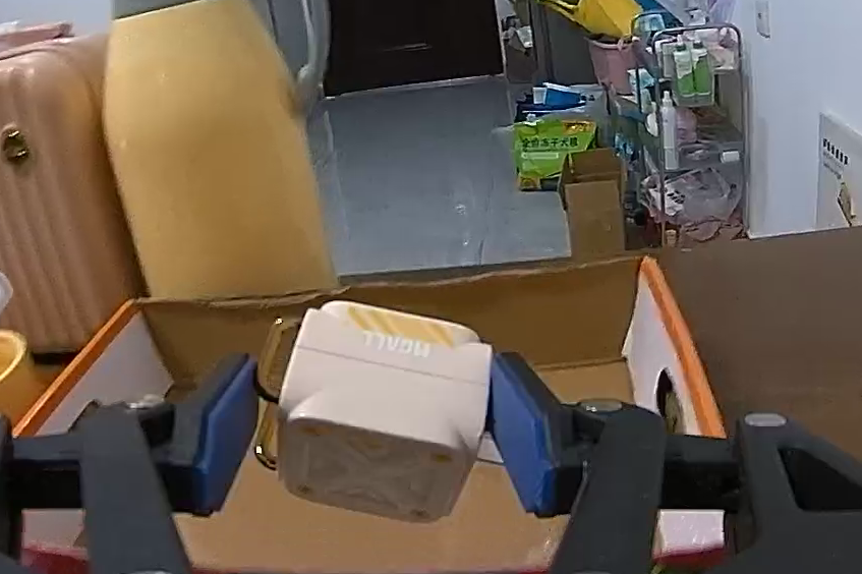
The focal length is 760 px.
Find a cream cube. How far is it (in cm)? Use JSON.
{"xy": [383, 420], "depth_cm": 13.1}
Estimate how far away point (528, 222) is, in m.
2.649
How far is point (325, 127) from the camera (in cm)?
427.4
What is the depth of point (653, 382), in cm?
36.7
